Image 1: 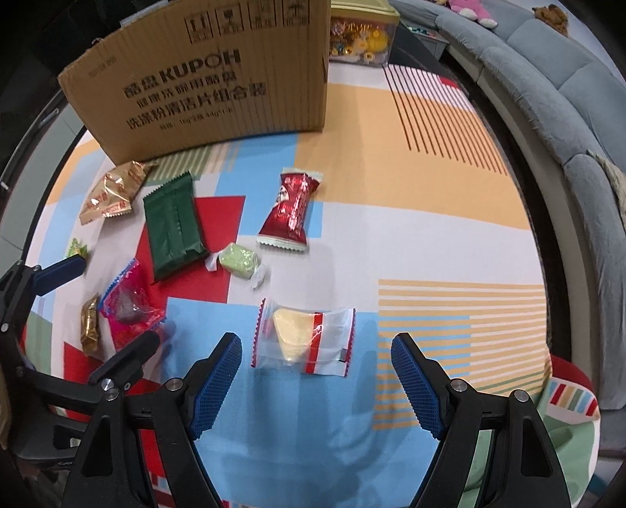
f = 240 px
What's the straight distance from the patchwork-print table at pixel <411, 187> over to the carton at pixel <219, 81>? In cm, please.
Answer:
about 17.9 cm
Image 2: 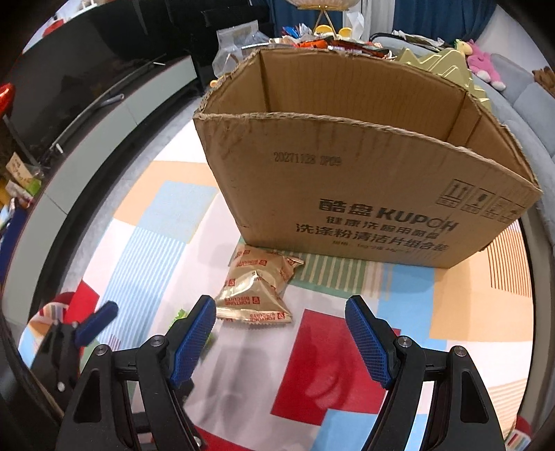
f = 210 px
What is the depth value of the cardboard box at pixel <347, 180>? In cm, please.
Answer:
about 10.7 cm
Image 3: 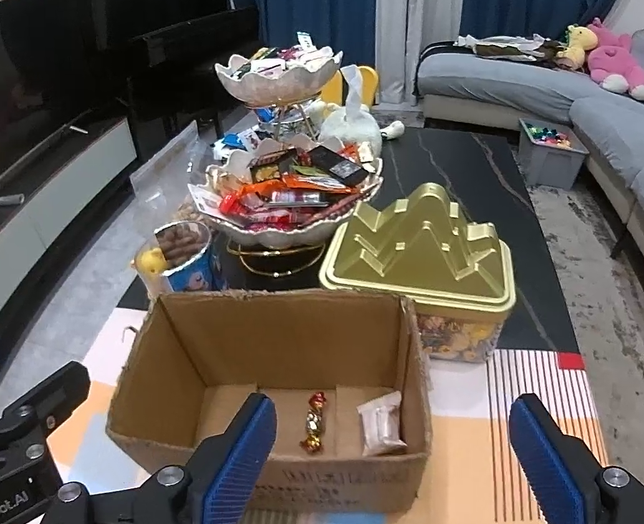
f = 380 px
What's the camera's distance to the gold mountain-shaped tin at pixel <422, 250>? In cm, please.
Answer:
about 36.3 cm
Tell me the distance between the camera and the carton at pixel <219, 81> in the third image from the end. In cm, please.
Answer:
about 14.0 cm
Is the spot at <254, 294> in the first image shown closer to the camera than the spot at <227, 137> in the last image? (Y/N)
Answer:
Y
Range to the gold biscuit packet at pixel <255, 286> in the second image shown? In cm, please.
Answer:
about 16.2 cm
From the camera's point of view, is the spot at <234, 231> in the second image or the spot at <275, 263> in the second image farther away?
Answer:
the spot at <234, 231> in the second image
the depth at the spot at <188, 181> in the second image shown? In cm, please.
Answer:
about 27.9 cm
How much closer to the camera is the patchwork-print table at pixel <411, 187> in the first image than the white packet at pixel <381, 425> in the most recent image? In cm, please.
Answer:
14.4 cm
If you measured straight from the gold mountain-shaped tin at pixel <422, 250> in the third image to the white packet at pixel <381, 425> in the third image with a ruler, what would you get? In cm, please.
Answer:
about 17.2 cm
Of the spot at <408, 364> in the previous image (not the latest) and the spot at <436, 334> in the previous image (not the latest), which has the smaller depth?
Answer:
the spot at <408, 364> in the previous image (not the latest)
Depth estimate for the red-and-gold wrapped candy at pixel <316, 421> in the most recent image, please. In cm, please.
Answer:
about 36.7 cm
